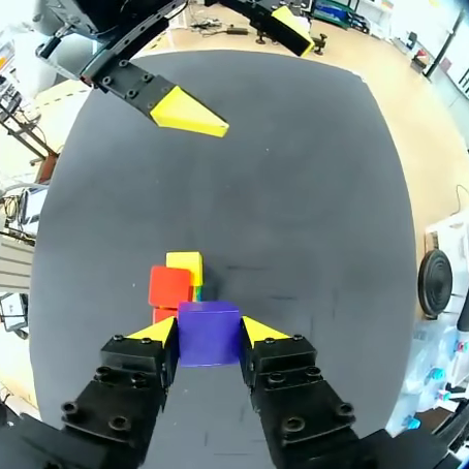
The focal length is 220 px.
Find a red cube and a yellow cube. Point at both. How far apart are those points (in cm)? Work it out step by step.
Red cube: at (169, 283), depth ~ 15.6 cm
Yellow cube: at (190, 260), depth ~ 19.1 cm
Gap in the image plane ~ 1.8 cm
Depth gap = 19.1 - 15.6 = 3.5 cm
Straight-line distance = sqrt(gap in the image plane**2 + depth gap**2) = sqrt(1.8**2 + 3.5**2) = 3.9 cm
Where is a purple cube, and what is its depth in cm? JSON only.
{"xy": [208, 324], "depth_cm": 9.1}
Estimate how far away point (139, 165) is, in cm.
31.2
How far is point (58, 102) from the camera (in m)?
1.453
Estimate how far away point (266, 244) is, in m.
0.279
